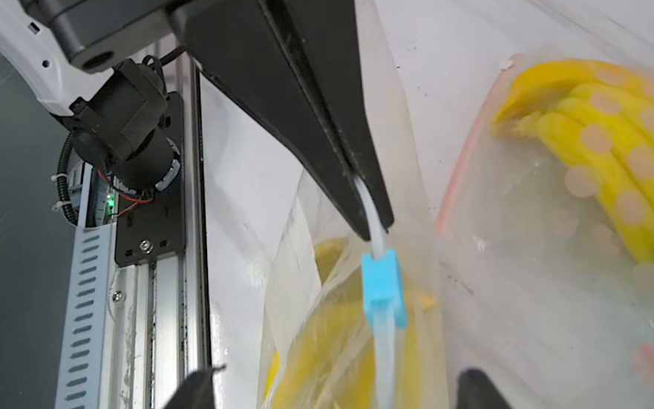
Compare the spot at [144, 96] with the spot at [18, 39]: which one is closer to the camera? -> spot at [18, 39]
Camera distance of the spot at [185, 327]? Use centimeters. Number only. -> 48.2
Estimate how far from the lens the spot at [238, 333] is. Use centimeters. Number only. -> 46.9
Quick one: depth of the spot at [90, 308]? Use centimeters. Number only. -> 50.3
